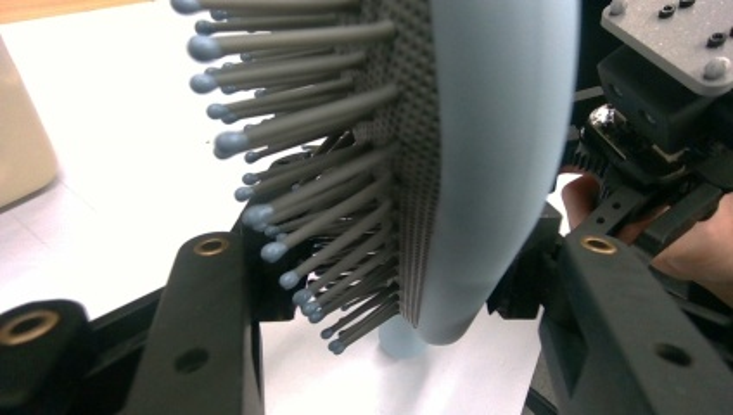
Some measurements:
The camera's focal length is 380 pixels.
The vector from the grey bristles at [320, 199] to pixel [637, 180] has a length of 15.4 cm.
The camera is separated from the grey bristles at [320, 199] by 7.2 cm.
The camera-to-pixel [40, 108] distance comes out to 27.3 cm.
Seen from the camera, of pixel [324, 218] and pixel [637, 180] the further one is pixel [637, 180].
